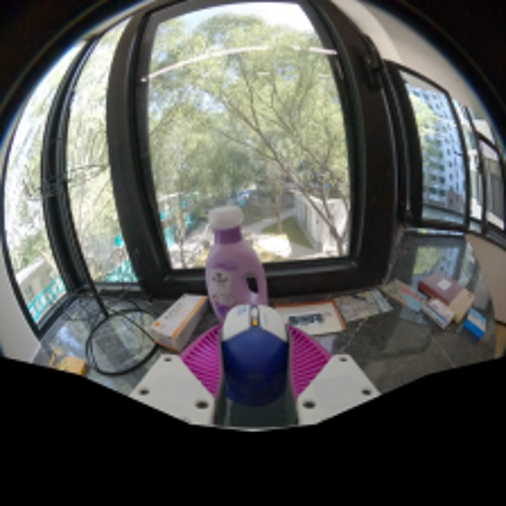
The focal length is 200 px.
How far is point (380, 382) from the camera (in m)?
0.234
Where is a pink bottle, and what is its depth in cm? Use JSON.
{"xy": [231, 260], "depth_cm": 36.6}
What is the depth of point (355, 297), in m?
0.484
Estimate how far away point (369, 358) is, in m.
0.296
